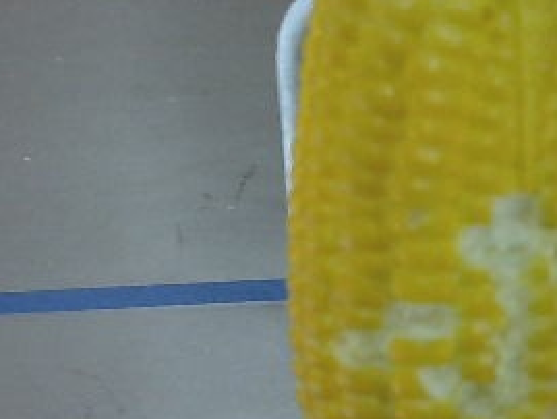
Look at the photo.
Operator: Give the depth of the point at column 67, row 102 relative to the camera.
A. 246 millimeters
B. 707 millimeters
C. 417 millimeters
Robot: C
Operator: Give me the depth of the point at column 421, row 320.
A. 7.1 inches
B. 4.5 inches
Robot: B
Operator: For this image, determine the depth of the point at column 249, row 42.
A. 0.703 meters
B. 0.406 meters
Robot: B
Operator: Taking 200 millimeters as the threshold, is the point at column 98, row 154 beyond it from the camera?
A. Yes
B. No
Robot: A
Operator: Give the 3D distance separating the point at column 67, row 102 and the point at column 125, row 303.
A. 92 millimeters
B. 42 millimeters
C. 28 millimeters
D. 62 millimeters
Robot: A
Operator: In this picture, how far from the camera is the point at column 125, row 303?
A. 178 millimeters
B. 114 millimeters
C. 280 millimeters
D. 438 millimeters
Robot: D
